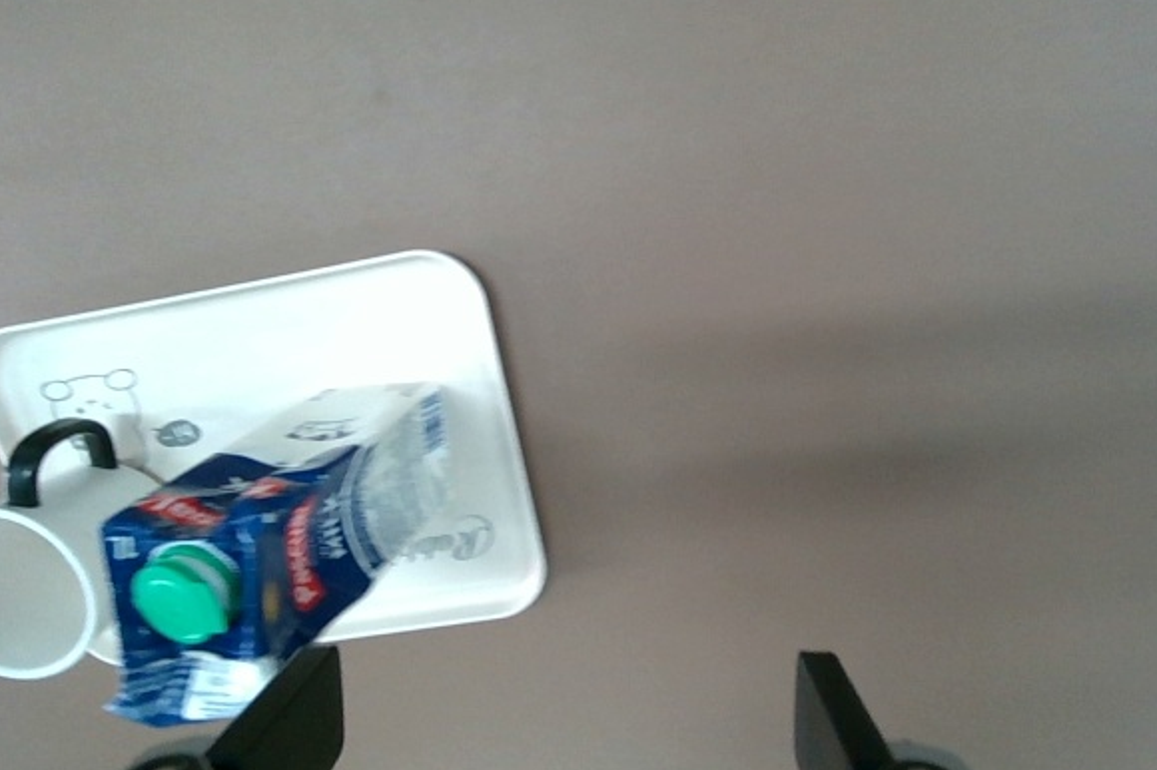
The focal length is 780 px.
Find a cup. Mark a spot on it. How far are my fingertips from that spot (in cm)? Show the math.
Where the fingertips would meet: at (576, 671), depth ~ 16.4 cm
Cup: at (48, 597), depth ~ 44.9 cm
Forward = object depth - fingertip depth = 44.9 - 16.4 = 28.5 cm
Right of the fingertips ~ -32.9 cm
Down from the fingertips ~ 6.2 cm
Distance = sqrt(forward**2 + right**2 + down**2) = sqrt(28.5**2 + (-32.9)**2 + 6.2**2) = 44.0 cm
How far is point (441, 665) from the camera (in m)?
0.487
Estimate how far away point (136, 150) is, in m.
0.417
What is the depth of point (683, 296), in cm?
42.0
